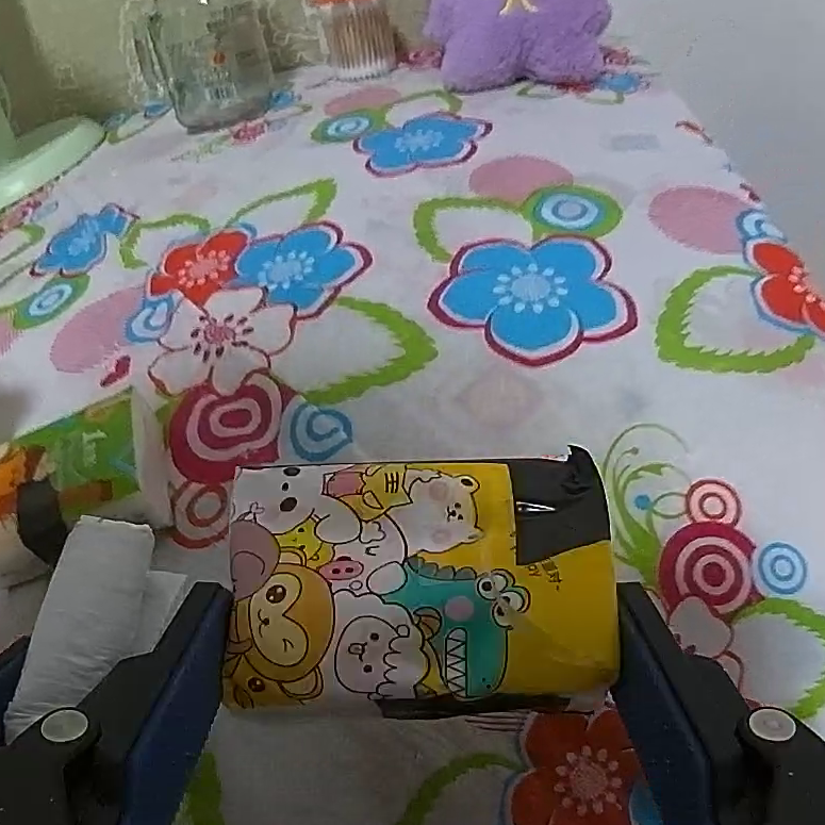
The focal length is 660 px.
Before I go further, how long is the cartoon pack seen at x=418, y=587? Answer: 6.8 cm
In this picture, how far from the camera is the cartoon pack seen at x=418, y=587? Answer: 11.1 cm
